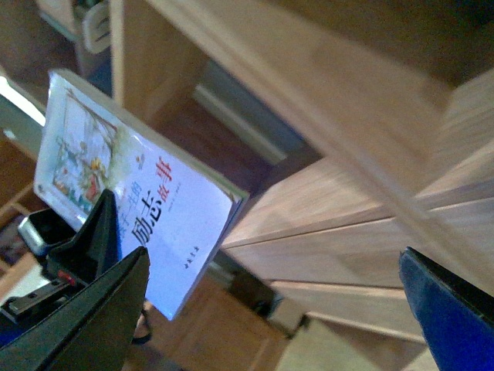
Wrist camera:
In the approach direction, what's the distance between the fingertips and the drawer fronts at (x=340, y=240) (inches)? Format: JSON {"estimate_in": 10.0}
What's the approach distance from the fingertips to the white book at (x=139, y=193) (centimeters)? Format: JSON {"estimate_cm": 11.9}
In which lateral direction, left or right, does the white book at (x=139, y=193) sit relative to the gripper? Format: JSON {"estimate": "left"}
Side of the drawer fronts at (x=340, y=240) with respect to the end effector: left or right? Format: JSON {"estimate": "right"}
